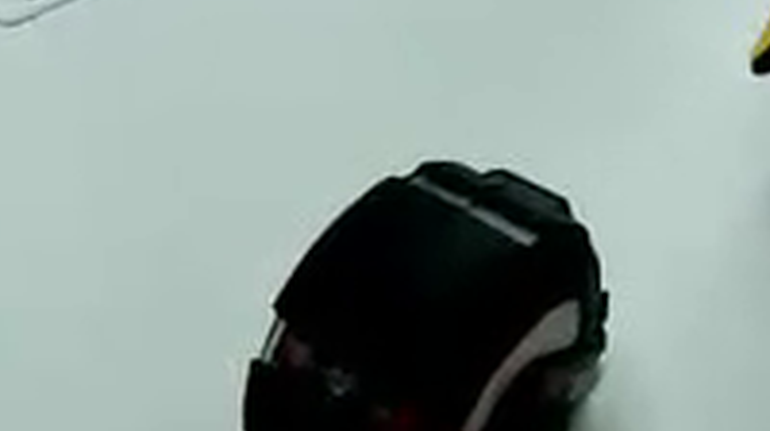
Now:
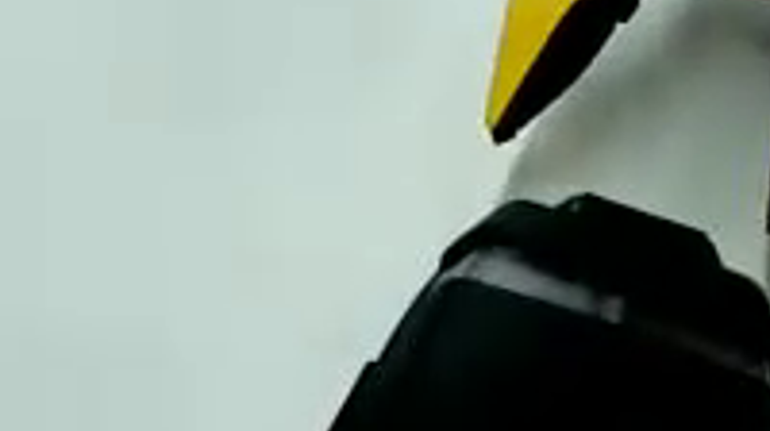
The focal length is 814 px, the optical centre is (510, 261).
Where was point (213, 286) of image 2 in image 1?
hidden
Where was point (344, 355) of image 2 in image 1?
hidden
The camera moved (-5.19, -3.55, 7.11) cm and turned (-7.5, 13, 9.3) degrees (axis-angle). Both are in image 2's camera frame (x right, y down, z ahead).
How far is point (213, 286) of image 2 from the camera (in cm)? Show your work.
In image 1: hidden, so can't triangulate
Depth: about 17.9 cm
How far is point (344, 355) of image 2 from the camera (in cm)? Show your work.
In image 1: hidden, so can't triangulate
Depth: about 17.2 cm
